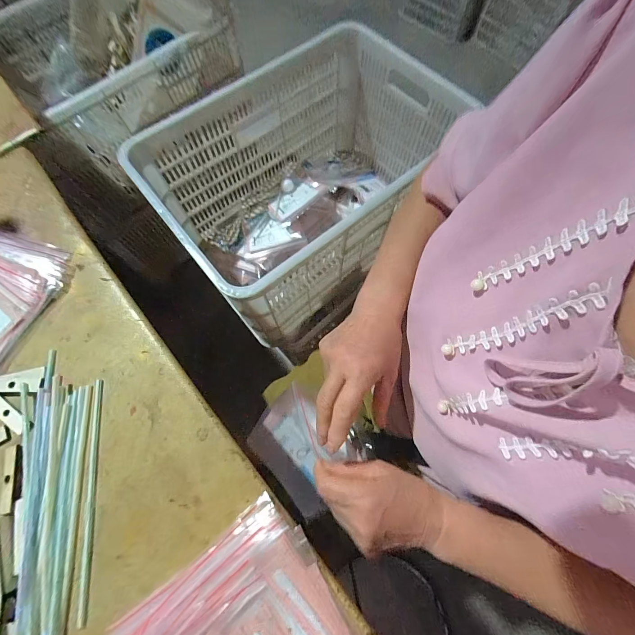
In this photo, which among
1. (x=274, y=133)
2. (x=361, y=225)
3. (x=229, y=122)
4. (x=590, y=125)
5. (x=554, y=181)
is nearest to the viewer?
(x=590, y=125)

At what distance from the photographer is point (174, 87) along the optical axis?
68.7 centimetres

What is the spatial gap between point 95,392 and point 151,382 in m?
0.059

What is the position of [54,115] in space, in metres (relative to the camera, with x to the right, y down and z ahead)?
(-0.520, -0.400, 0.594)

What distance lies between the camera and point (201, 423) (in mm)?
313

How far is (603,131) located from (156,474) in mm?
432

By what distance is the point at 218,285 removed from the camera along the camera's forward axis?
0.471 m

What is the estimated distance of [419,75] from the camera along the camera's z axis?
1.994 ft

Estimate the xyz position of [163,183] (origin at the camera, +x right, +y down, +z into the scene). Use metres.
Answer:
(-0.337, -0.293, 0.658)

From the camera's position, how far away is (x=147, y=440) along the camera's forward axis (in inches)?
12.16

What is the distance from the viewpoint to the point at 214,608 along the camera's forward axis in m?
0.247

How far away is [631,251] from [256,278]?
0.706 meters

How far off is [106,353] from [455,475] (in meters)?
0.407

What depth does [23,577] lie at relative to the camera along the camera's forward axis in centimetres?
26.6

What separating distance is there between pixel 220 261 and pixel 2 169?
17.35 inches

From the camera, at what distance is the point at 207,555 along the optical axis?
0.263 m

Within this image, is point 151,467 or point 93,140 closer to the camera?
point 151,467

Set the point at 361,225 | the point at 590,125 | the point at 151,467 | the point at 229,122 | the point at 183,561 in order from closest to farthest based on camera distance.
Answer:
the point at 590,125
the point at 183,561
the point at 151,467
the point at 361,225
the point at 229,122

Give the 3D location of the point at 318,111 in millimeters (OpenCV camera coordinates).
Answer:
(3, -537, 783)

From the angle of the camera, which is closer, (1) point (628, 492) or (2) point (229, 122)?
(1) point (628, 492)

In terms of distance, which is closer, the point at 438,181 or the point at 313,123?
the point at 438,181

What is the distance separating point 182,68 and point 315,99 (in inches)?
12.00

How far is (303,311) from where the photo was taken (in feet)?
2.376
